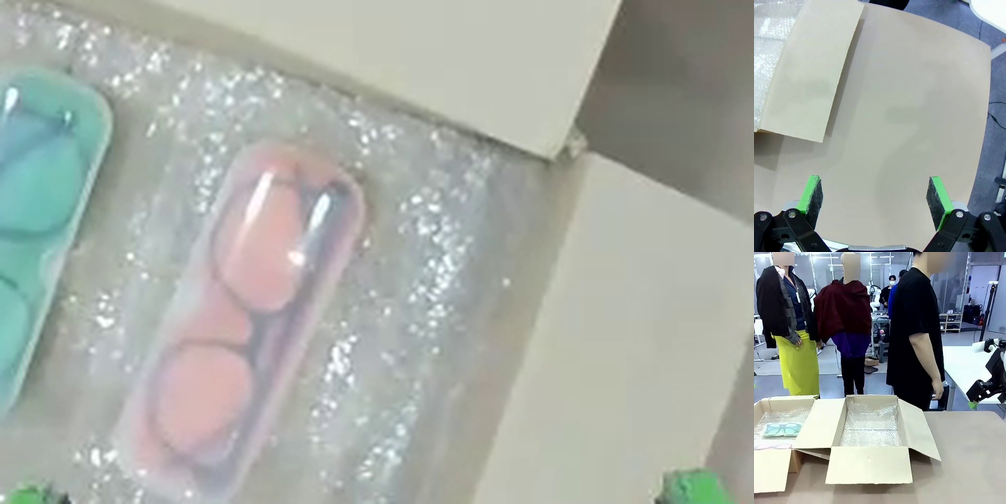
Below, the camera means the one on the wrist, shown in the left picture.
Input: What distance separates the mint-green pack at 7,237 from the camera? Answer in a sentence.
Output: The photo places the mint-green pack at 7,237 at a depth of 461 mm.
Input: Am I right that the pale pink pack at 242,311 is wider than 30 mm? (Y/N)
Output: Y
Input: Estimate how far from the lens the pale pink pack at 242,311 is. Answer in a sentence.
Output: The scene depth at the pale pink pack at 242,311 is 458 mm.
